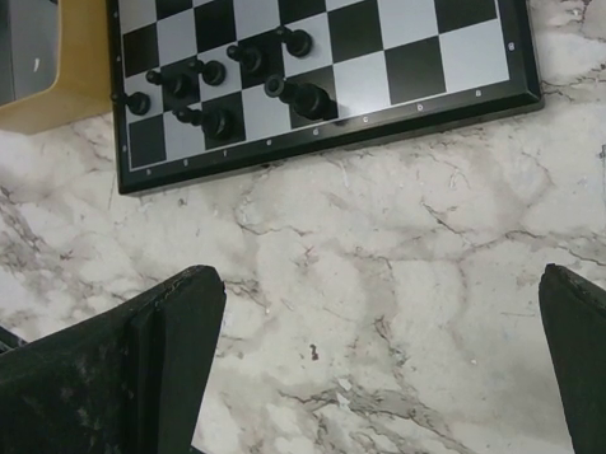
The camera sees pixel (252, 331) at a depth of 35.7 centimetres.
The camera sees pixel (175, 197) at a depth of 39.3 centimetres.
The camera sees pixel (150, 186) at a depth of 38.4 centimetres.
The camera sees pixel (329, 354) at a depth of 32.8 centimetres.
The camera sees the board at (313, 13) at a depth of 31.9 centimetres.
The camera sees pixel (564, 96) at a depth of 26.0 centimetres.
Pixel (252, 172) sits 35.9 centimetres from the camera.
